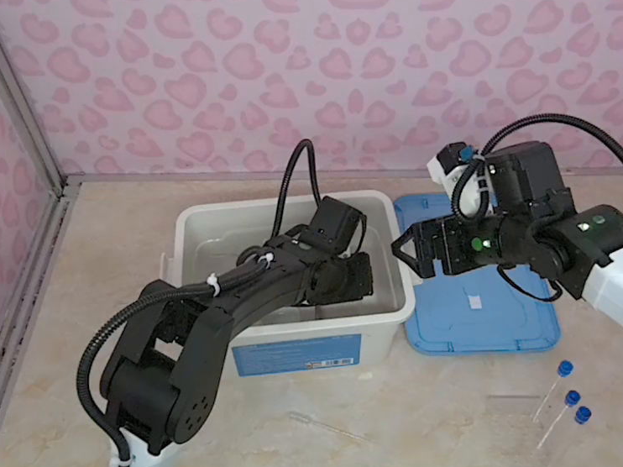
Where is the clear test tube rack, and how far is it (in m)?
(552, 425), 0.832 m
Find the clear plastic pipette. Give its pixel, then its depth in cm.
(295, 415), 92.4 cm
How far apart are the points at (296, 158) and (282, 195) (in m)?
0.052
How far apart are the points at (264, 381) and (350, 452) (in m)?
0.166
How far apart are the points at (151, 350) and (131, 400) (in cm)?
5.0
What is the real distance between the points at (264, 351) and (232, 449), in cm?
14.8
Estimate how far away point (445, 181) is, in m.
0.734
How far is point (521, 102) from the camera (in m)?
1.146
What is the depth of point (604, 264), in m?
0.543
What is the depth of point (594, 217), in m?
0.582
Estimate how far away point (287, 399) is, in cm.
94.5
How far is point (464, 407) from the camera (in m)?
0.929
